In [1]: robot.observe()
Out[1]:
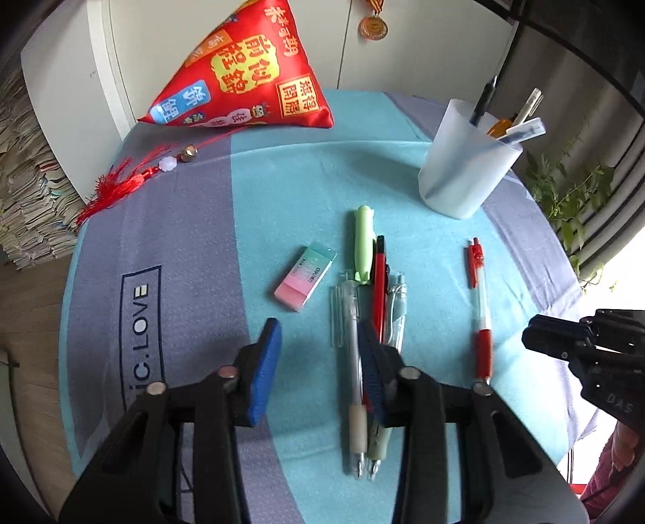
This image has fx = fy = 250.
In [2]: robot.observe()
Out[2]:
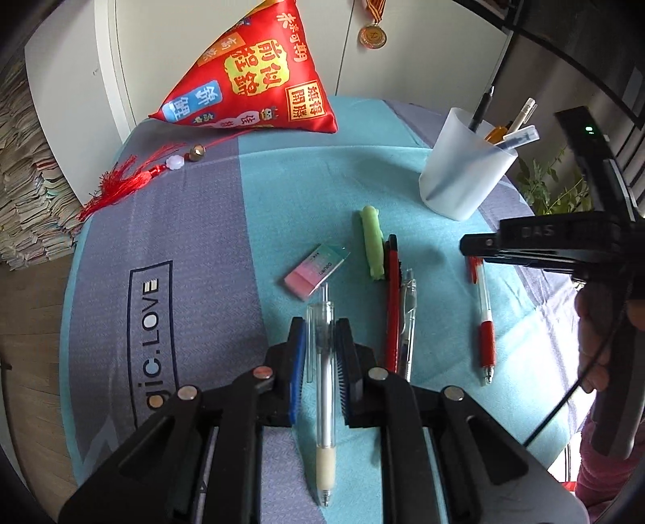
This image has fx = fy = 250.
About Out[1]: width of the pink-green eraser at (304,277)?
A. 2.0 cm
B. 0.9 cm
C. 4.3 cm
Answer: A
